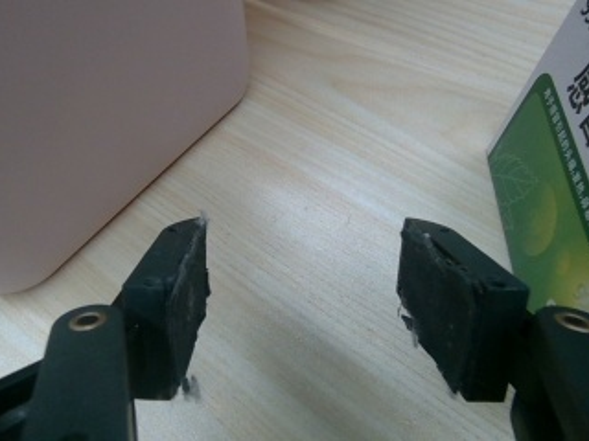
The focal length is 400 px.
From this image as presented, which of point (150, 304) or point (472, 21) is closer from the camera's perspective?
point (150, 304)

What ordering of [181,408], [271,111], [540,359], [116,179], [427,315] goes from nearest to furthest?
1. [540,359]
2. [427,315]
3. [181,408]
4. [116,179]
5. [271,111]

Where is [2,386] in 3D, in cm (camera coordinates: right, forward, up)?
(-4.5, 5.9, -2.6)

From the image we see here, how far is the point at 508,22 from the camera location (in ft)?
0.70

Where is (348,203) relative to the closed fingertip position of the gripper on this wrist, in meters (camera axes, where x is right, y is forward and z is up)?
(0.020, 0.047, 0.013)

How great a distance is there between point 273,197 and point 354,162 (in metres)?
0.04

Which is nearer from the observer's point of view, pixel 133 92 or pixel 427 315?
pixel 427 315

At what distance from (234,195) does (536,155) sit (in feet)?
0.35

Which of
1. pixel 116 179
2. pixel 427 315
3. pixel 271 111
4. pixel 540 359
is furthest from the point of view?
pixel 271 111

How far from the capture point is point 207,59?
0.15 m

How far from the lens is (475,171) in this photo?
6.56 inches

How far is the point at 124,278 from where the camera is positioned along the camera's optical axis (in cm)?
14.4

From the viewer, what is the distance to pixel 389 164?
0.17m

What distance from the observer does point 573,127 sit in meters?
0.12

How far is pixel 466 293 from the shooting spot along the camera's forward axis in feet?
0.24

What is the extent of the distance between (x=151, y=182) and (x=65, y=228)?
1.61 inches

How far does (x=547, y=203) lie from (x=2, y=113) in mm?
156

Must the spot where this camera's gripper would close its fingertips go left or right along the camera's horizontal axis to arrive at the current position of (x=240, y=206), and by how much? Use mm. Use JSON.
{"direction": "left", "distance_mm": 23}

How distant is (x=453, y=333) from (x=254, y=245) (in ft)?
0.28

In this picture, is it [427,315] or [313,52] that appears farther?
[313,52]

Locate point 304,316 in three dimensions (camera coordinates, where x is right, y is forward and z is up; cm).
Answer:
(0.3, 13.7, -3.3)

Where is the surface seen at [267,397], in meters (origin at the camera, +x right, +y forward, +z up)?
(-0.008, 0.124, -0.055)

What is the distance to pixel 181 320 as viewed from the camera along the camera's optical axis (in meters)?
0.08

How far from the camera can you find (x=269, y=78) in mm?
196

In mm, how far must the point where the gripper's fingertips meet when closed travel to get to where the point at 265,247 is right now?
40

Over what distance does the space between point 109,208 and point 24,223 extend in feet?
0.11

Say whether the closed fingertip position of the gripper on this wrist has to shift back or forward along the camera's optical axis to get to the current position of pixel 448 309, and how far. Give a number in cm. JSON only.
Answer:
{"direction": "back", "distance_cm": 3.3}
